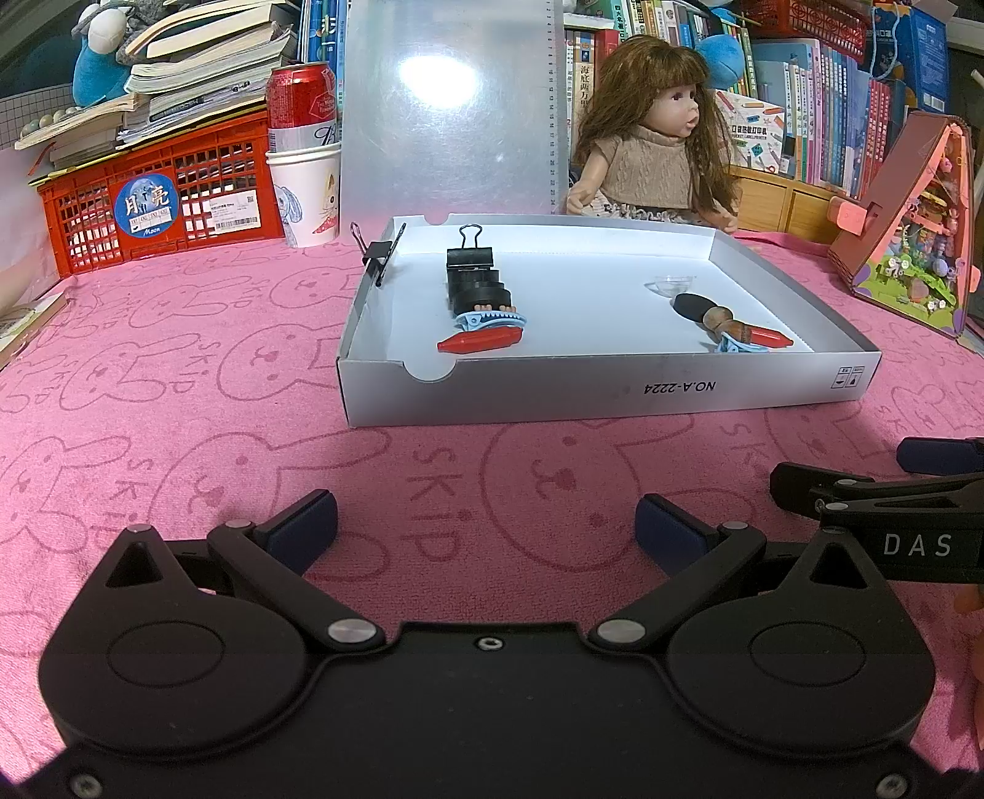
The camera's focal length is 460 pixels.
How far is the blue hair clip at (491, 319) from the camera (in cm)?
25.3
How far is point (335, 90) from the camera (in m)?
0.363
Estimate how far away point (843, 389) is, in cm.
20.7
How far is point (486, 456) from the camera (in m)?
0.181
